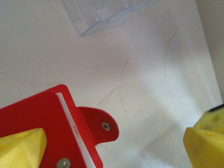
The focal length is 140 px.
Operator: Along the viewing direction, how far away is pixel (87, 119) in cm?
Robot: 14.1 cm, roughly.
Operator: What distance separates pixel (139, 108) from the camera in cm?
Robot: I'd estimate 21.6 cm.
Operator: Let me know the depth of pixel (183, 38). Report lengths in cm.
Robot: Around 36.1 cm.
